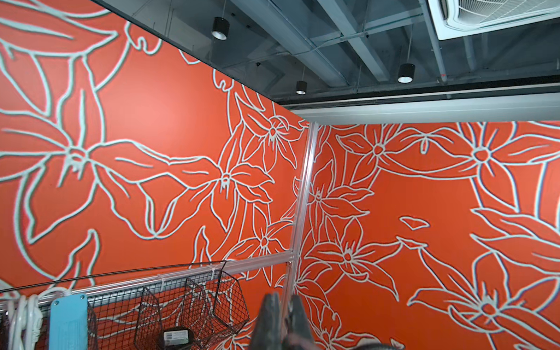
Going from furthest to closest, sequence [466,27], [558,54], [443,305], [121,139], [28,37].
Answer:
1. [558,54]
2. [466,27]
3. [443,305]
4. [121,139]
5. [28,37]

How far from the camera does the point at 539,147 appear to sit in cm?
58.8

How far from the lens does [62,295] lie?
446 mm

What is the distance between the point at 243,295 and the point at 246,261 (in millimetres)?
126

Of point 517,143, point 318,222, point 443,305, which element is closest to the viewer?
point 517,143

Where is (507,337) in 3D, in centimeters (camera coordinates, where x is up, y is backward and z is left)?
(-38.5, -59.0, -57.7)

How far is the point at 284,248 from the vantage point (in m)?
1.003

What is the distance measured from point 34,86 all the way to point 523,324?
1140 millimetres

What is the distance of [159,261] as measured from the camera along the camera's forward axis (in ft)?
2.032

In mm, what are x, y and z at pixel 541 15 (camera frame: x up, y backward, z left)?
(1014, -1549, -1777)

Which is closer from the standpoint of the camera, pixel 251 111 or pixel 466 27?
pixel 251 111

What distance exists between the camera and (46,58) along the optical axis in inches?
16.40

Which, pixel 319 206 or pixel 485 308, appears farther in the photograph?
pixel 319 206

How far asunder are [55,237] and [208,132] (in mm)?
381

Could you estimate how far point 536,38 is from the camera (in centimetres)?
244.0

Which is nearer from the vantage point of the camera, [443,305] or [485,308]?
[485,308]

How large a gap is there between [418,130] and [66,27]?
91.3cm

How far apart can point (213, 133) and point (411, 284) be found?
29.32 inches

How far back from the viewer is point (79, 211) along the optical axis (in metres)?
0.484

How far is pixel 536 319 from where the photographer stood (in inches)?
22.12

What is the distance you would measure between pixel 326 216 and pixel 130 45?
794 mm

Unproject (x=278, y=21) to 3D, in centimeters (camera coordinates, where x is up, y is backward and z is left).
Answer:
(158.2, -260.0, 1.6)

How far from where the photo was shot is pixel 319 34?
2.896m
